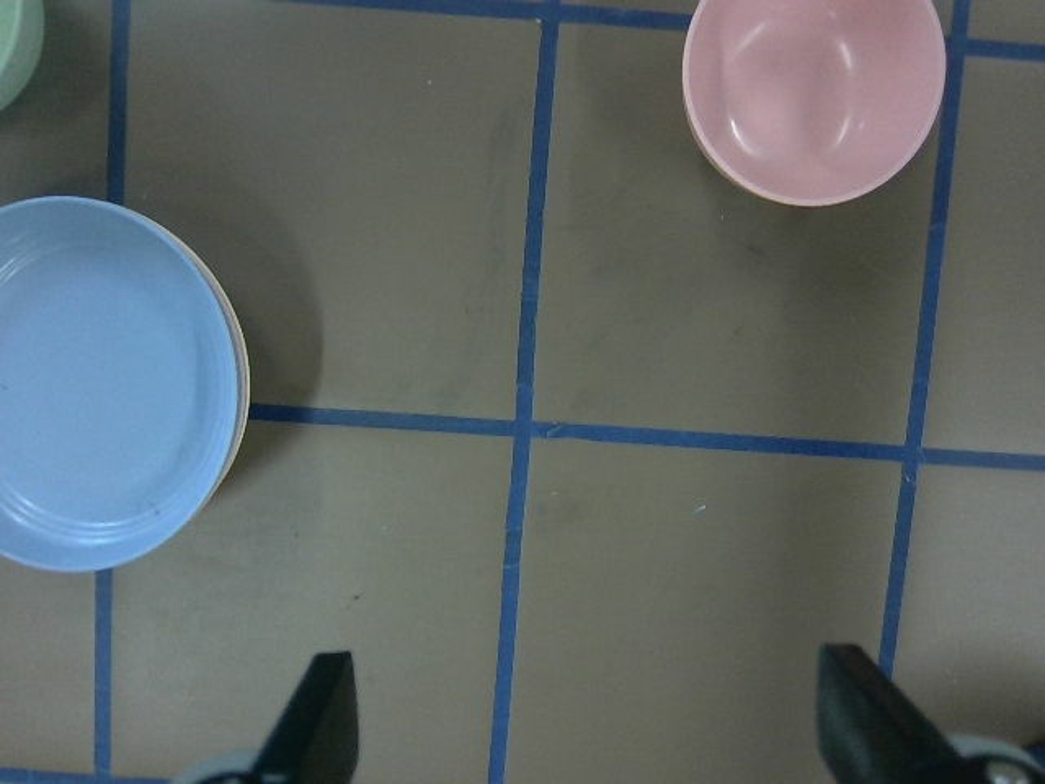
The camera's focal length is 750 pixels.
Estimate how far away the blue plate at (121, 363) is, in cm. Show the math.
Real size ≈ 19.5 cm
Edges: (122, 208), (122, 562)
Size in the image = 562 − 208 = 354 px
Depth = focal length × real size / size in the image = 750 × 19.5 / 354 = 41.3 cm
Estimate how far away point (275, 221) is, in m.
0.441
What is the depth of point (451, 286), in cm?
44.7
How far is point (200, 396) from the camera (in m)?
0.436
